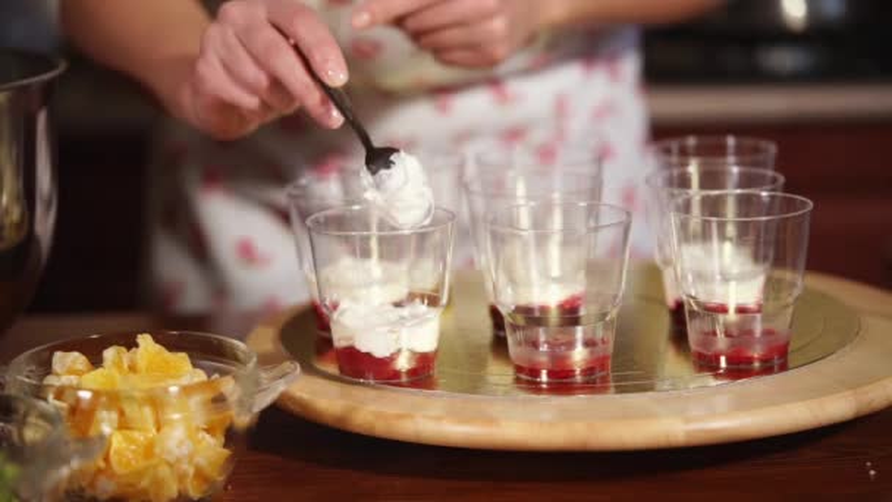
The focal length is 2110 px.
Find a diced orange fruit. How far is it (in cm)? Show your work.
Pixel: (160, 360)
Opposite edges: (137, 351), (189, 372)
Size in the image = √((189 - 137)² + (372 - 351)²) = 56 px
Actual size ≈ 2.6 cm
Depth = focal length × actual size / size in the image = 2110 × 2.6 / 56 = 98.0 cm
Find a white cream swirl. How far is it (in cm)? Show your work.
Pixel: (401, 193)
Opposite edges: (385, 169), (423, 223)
Size in the image = √((423 - 385)² + (223 - 169)²) = 66 px
Actual size ≈ 3.5 cm
Depth = focal length × actual size / size in the image = 2110 × 3.5 / 66 = 111.9 cm
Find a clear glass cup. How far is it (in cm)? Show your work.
Pixel: (523, 188)
Opposite edges: (473, 237), (580, 150)
Size in the image = √((580 - 473)² + (237 - 150)²) = 138 px
Actual size ≈ 8.1 cm
Depth = focal length × actual size / size in the image = 2110 × 8.1 / 138 = 123.8 cm
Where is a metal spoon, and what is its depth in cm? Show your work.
Pixel: (348, 113)
Opposite edges: (297, 47), (388, 168)
Size in the image = √((388 - 297)² + (168 - 47)²) = 151 px
Actual size ≈ 7.9 cm
Depth = focal length × actual size / size in the image = 2110 × 7.9 / 151 = 110.4 cm
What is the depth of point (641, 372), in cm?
108.3
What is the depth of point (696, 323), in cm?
110.4
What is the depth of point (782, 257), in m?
1.11
